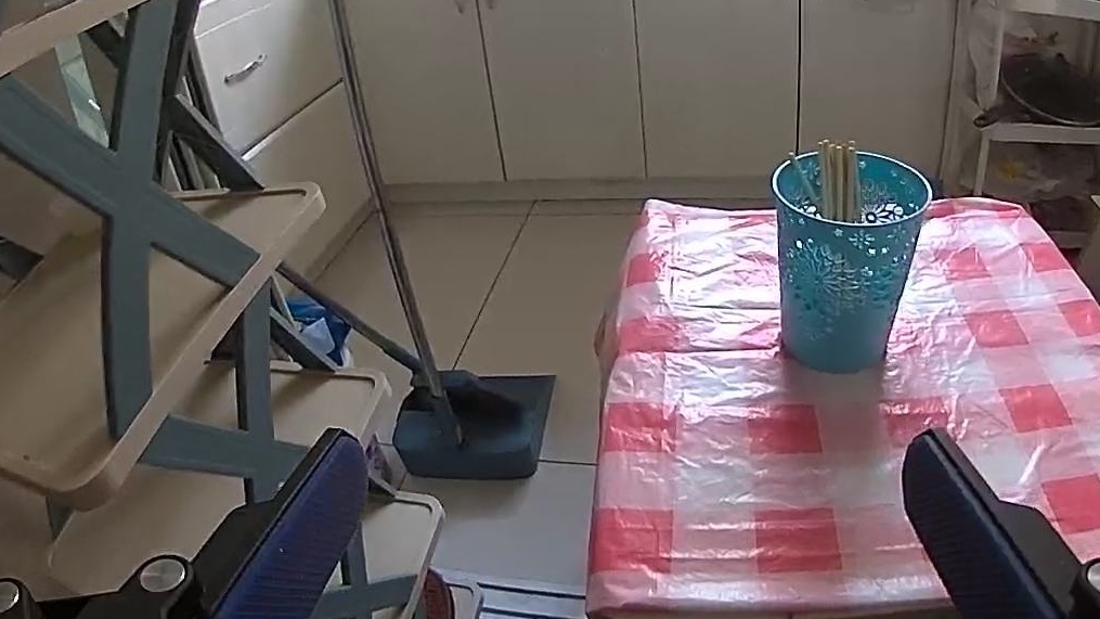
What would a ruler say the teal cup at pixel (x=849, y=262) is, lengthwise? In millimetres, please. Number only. 199
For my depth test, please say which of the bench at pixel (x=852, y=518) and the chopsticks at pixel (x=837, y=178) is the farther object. chopsticks
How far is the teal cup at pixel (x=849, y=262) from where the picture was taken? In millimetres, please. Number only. 495
